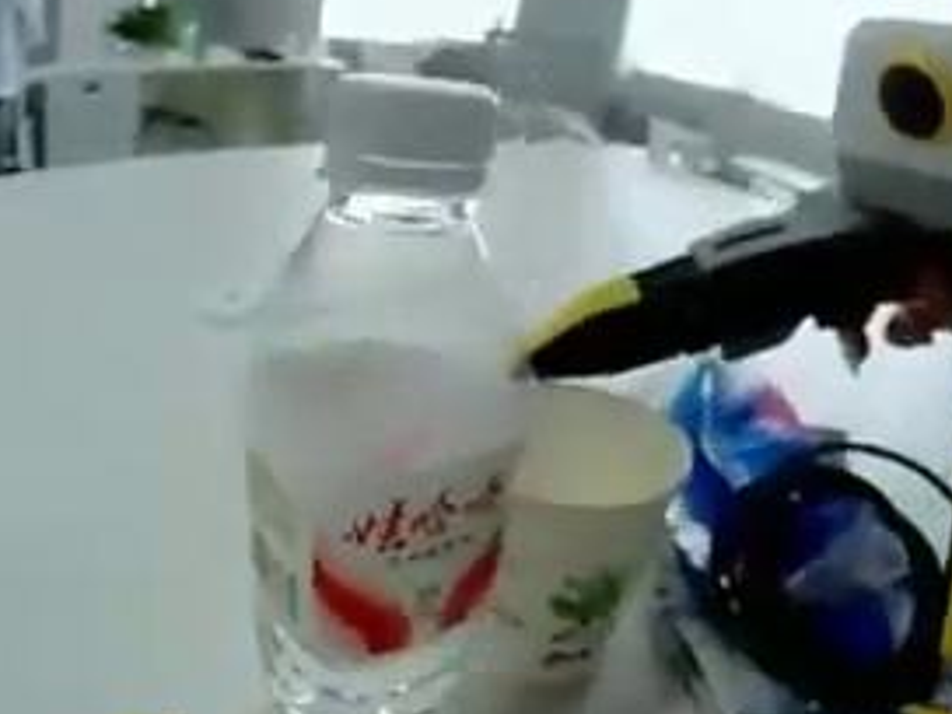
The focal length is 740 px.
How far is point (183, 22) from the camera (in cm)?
281.6
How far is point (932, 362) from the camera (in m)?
0.602
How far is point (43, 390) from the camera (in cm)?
33.3
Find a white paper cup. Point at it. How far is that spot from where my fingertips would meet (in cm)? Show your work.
Where the fingertips would meet: pixel (499, 702), depth ≈ 12.4 cm
White paper cup: pixel (579, 540), depth ≈ 18.8 cm
Forward = object depth − fingertip depth = 18.8 − 12.4 = 6.4 cm
Right of the fingertips ≈ 1.9 cm
Down from the fingertips ≈ -1.8 cm
Distance = √(forward² + right² + down²) = √(6.4² + 1.9² + (-1.8)²) = 6.9 cm
